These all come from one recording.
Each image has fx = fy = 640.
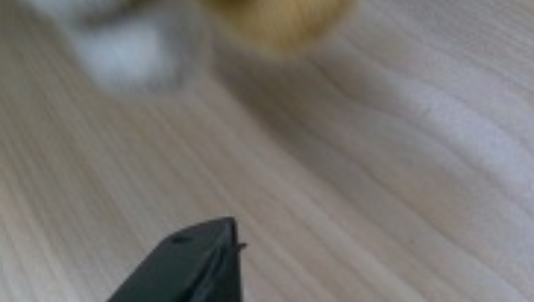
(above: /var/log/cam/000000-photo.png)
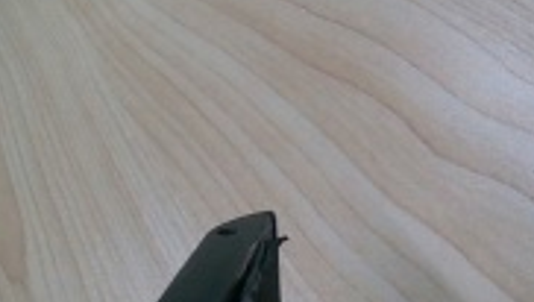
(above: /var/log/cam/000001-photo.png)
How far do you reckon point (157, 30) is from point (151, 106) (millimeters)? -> around 34 millimetres
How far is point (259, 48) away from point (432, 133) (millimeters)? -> around 67 millimetres
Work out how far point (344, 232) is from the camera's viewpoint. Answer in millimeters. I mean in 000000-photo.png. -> around 159 millimetres
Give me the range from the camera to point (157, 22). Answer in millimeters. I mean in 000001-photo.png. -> around 230 millimetres
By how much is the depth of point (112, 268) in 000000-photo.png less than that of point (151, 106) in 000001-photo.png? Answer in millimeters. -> 33 millimetres
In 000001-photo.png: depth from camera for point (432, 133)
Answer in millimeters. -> around 153 millimetres
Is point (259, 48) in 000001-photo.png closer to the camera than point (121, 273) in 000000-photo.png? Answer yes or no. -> no
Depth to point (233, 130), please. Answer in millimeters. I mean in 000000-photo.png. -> around 189 millimetres
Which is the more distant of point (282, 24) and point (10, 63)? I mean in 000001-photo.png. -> point (10, 63)
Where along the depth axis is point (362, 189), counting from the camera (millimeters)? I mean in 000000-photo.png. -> around 164 millimetres
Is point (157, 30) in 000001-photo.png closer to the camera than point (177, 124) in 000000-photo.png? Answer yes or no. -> no
